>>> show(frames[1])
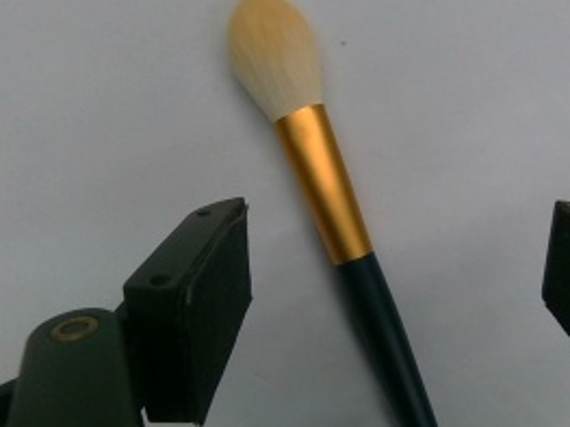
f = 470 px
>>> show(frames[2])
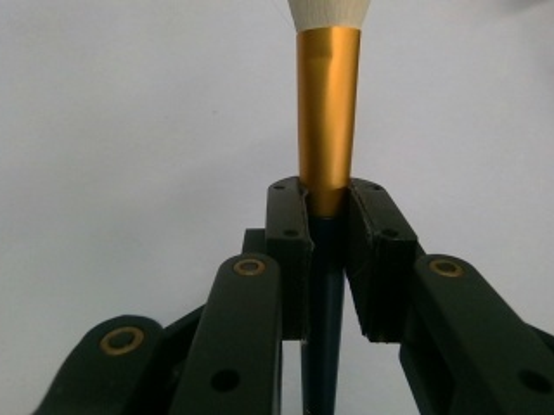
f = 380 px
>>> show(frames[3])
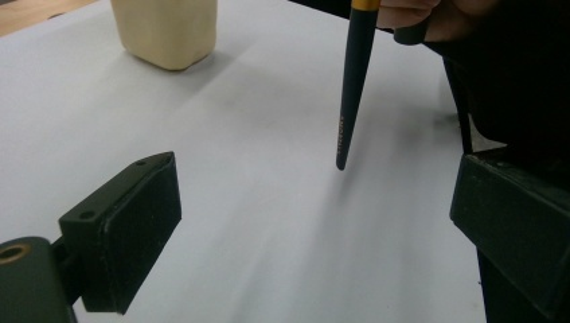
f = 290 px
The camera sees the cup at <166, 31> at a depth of 28 centimeters.
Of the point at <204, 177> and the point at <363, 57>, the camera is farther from the point at <204, 177>.
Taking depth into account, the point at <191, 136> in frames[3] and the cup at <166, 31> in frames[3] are 11 centimeters apart.
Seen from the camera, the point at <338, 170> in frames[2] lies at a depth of 9 centimeters.
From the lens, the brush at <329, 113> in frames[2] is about 8 centimeters away.
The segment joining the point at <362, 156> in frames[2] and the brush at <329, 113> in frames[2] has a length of 14 centimeters.
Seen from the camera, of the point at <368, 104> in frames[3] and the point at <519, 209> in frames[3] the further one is the point at <368, 104> in frames[3].
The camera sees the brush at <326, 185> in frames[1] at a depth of 14 centimeters.
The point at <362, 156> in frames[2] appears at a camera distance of 22 centimeters.
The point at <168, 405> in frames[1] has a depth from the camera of 7 centimeters.
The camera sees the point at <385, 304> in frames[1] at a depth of 14 centimeters.
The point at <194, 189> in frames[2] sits 19 centimeters from the camera.
